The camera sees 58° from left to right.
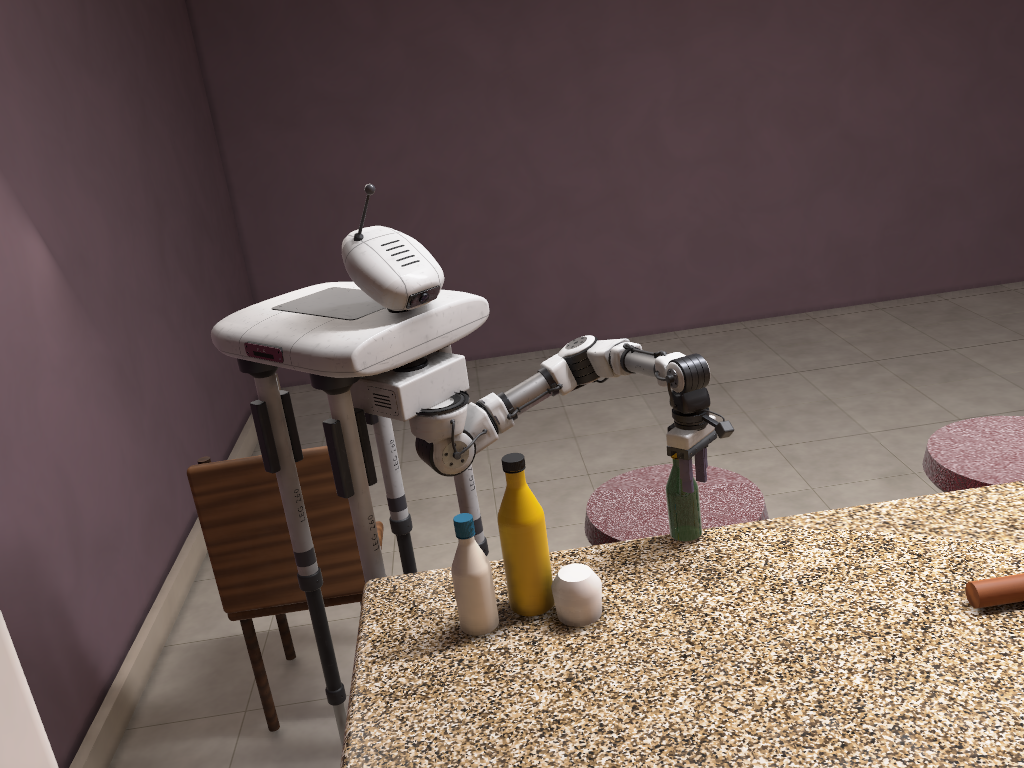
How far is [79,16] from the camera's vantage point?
364.1 centimetres

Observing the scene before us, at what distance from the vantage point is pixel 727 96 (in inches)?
224.14

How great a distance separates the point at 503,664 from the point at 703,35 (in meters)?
4.918

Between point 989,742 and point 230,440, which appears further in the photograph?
point 230,440

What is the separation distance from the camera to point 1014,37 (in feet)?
18.745

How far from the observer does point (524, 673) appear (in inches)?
59.55

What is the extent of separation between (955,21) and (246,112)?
14.307 feet

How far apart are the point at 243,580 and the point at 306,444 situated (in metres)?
2.512

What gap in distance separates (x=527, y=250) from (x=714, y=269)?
1247mm

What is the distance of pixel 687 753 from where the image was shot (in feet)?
4.271

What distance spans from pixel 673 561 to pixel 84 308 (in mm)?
2461

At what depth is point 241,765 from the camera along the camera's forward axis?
276.6cm

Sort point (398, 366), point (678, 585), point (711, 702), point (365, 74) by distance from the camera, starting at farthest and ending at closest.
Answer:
1. point (365, 74)
2. point (398, 366)
3. point (678, 585)
4. point (711, 702)

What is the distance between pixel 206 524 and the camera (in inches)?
100.86

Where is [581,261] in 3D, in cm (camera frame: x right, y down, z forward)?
(45.1, -79.5, 596.7)

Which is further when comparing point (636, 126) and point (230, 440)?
point (636, 126)

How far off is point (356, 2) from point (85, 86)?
2.181 m

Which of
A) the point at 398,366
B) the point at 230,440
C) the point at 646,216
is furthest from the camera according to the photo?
the point at 646,216

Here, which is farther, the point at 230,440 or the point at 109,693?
the point at 230,440

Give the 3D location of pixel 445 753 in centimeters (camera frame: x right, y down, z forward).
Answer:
(-9.9, 54.7, 136.2)

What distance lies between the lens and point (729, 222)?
5.960 meters

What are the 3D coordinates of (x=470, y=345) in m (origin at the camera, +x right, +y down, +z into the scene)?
(-0.275, -0.255, 6.097)

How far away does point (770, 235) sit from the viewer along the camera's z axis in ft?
19.720
